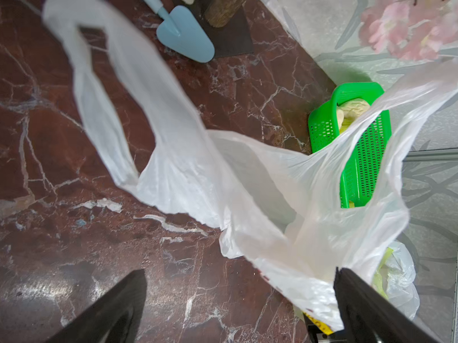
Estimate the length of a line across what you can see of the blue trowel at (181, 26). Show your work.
Real size ≈ 7.2 cm
Opposite edges: (160, 41), (195, 18)
Size in the image = sqrt((195 - 160)^2 + (41 - 18)^2) = 42 px
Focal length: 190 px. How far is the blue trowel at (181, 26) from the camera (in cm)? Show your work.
Distance = focal length * real size / size in the image = 190 * 7.2 / 42 = 32.6 cm
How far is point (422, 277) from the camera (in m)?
0.674
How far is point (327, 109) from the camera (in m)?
0.428
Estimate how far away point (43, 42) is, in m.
0.237
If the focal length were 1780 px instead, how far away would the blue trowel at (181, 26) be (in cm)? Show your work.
Distance = focal length * real size / size in the image = 1780 * 7.2 / 42 = 305.1 cm
